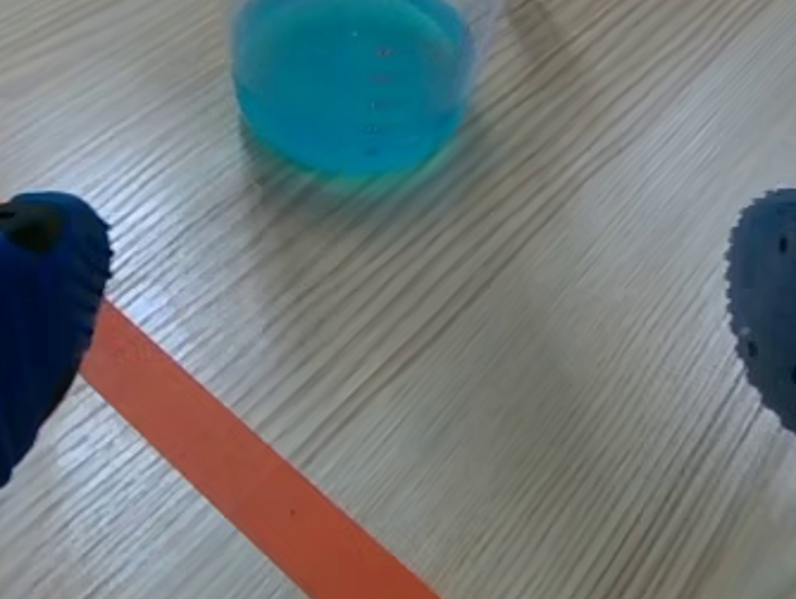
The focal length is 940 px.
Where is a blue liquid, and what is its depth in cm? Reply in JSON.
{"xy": [351, 72], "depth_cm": 25.9}
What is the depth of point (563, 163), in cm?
30.1
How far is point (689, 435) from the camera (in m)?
0.242
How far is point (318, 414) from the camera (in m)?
0.239
